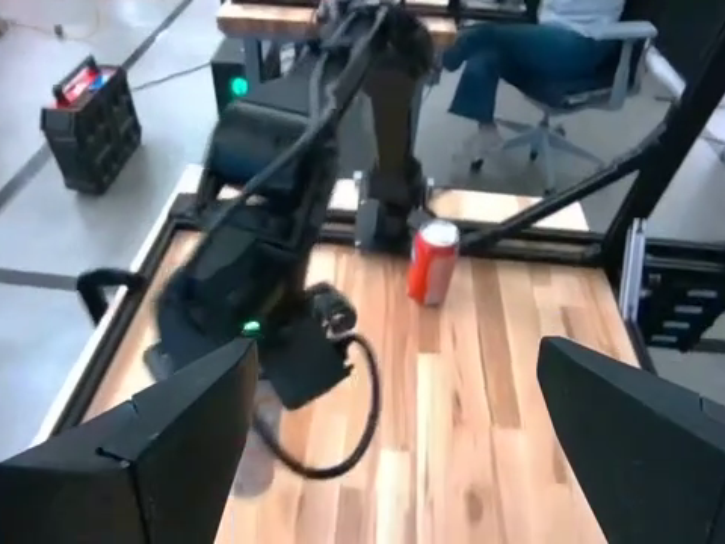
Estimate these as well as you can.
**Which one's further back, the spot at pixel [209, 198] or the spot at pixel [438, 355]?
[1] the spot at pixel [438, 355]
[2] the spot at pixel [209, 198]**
1

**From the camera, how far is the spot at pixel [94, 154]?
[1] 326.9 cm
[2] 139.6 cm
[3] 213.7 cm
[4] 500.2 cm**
3

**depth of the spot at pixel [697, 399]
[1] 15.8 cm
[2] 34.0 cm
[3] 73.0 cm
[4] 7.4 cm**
4

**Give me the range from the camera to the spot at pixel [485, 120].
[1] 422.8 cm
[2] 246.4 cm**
2

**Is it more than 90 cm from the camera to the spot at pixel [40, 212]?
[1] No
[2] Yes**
2

